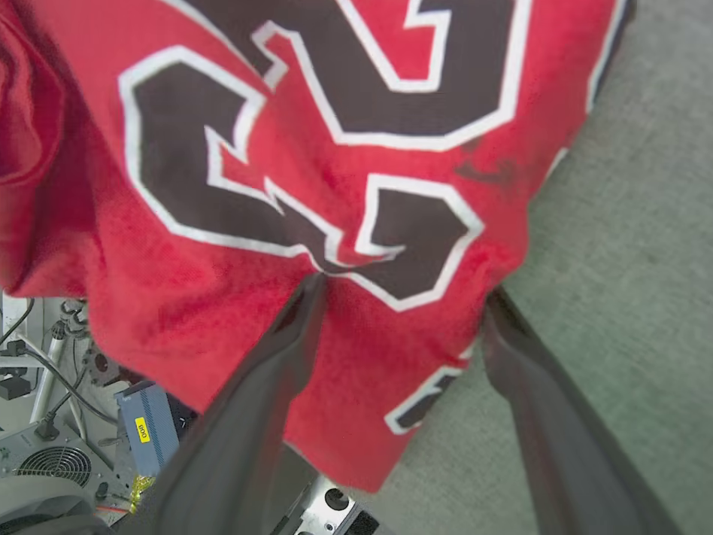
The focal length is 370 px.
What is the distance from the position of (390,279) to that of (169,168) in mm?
59

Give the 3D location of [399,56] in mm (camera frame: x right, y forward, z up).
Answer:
(9, 76, 45)

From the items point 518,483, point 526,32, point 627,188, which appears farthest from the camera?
point 518,483

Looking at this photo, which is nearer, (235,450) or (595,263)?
(235,450)

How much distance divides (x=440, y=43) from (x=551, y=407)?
0.243 feet

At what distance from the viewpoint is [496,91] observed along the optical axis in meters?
0.064

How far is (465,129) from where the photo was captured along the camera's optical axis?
6.7 centimetres

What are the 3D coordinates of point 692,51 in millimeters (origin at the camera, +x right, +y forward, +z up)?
(77, 74, 50)

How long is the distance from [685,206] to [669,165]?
0.011m

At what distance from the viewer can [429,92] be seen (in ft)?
0.238

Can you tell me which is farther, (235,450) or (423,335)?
(423,335)

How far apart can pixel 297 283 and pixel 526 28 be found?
3.19 inches

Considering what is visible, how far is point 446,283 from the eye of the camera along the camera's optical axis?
0.091 meters

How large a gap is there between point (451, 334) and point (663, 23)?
0.298ft

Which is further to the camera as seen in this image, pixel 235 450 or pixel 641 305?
pixel 641 305

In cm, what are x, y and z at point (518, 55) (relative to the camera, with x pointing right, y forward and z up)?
(2.9, 6.2, 3.8)

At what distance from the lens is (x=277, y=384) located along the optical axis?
0.249 feet

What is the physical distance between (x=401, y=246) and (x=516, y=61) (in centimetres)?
4.2

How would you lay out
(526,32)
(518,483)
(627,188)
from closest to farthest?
(526,32) < (627,188) < (518,483)

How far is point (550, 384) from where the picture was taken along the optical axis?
0.068m

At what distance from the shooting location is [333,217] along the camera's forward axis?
8.1 cm

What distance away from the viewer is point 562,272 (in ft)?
0.310

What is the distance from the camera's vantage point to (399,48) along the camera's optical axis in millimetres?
77
